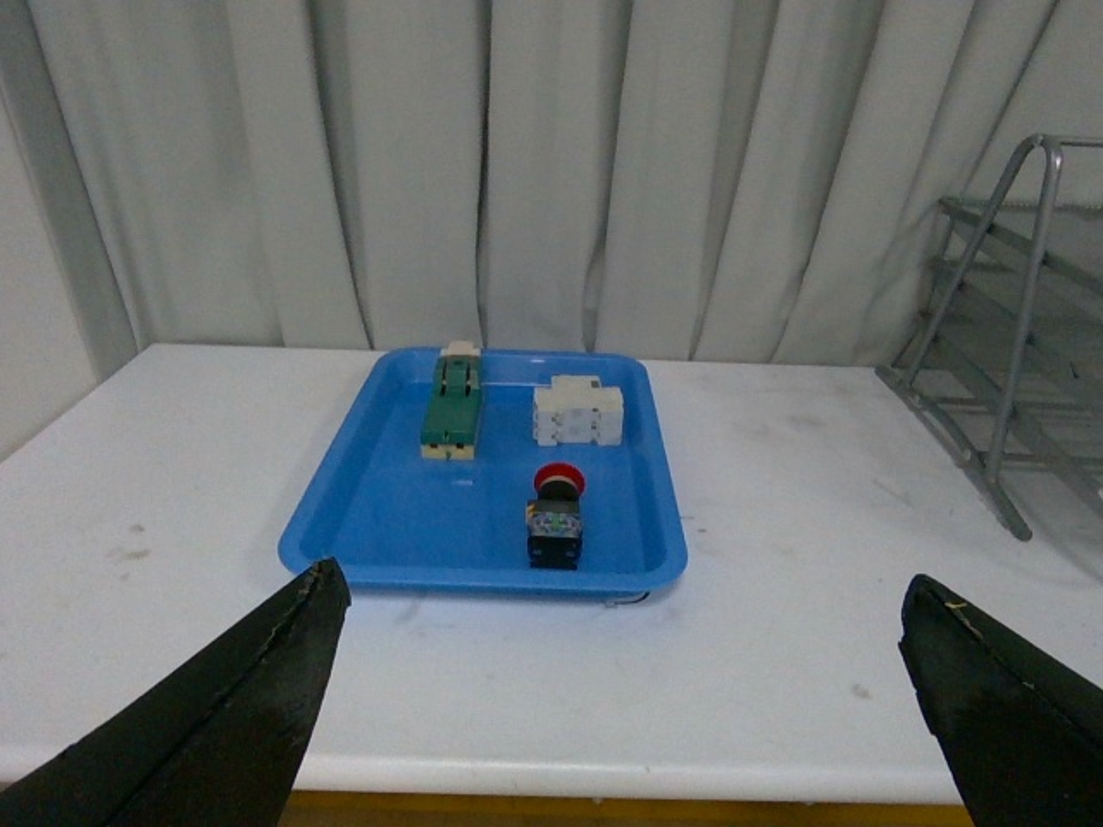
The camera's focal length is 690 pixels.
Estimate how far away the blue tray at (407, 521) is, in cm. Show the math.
True size ≈ 26.2 cm
Opposite edges: (321, 463), (669, 480)
Size in the image = √((669 - 321)² + (480 - 463)²) = 348 px
Distance from the camera = focal length · true size / size in the image = 690 · 26.2 / 348 = 51.9 cm
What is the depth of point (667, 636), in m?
0.425
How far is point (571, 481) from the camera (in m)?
0.501
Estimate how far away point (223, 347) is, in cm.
75.6
